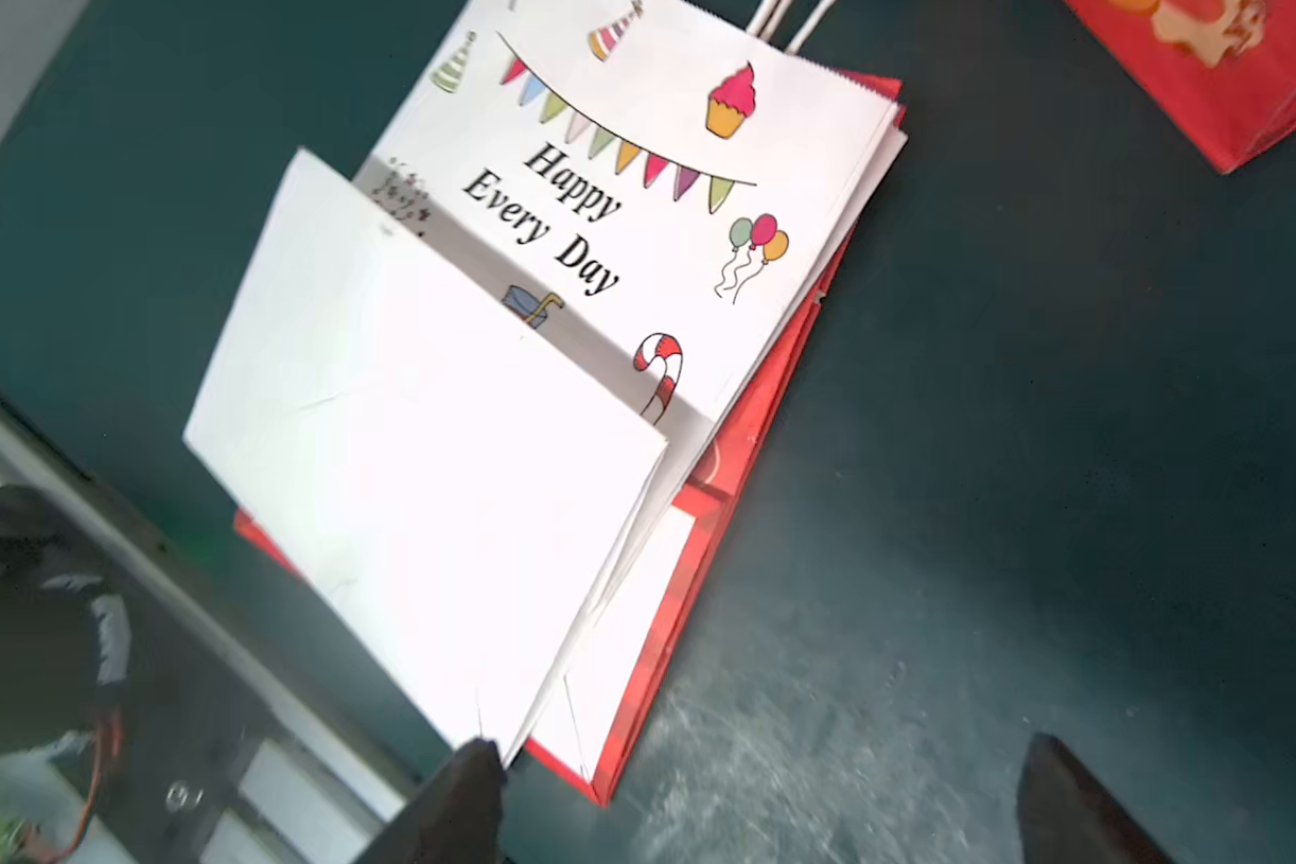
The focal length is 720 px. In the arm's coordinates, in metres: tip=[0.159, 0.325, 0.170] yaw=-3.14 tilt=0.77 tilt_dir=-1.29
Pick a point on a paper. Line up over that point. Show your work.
Paper: pixel (430, 458)
Where the gripper would land: (874, 661)
Offset right in the image: about -0.159 m
Offset up in the image: about 0.065 m
Image right, in the arm's axes = (cos(yaw), sin(yaw)) = (cos(-3.14), sin(-3.14)) = (-1.000, -0.002)
Image up, in the arm's axes = (-sin(yaw), cos(yaw)) = (0.002, -1.000)
Move = offset right * image right + offset up * image up = -0.159 * (-1.000, -0.002) + 0.065 * (0.002, -1.000) = (0.159, -0.065) m
Goal = tip + move = (0.159, 0.325) + (0.159, -0.065) = (0.318, 0.260) m
Distance to move = sqrt(0.159^2 + (-0.065)^2) = 0.172 m
Lined up already (within 0.02 m)? 0.172 >= 0.02, so no
